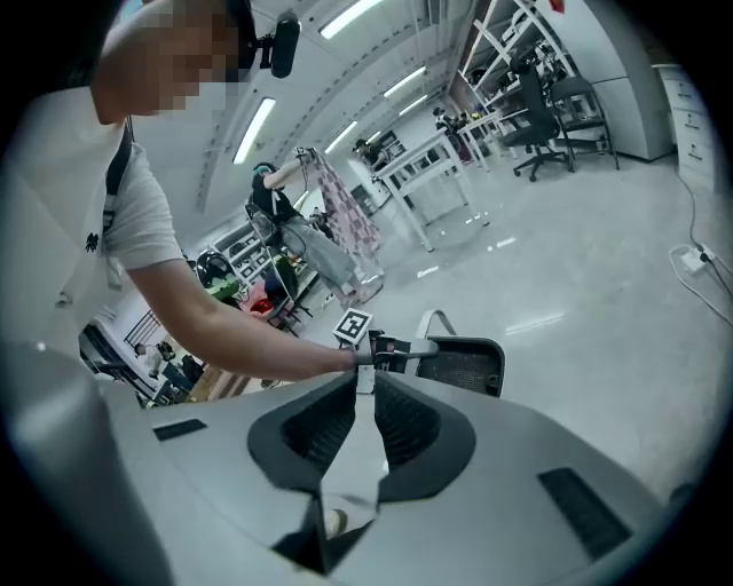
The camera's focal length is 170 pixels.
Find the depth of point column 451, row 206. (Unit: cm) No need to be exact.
192 cm, roughly.
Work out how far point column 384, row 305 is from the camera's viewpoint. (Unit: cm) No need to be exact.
I'd say 135 cm.
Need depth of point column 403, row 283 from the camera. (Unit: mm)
Depth: 1393 mm.
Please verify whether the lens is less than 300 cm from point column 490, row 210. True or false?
True
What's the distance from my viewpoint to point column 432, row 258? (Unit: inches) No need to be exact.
The camera is 54 in from point column 432, row 258.
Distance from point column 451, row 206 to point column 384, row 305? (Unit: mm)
Straight line: 1604 mm.
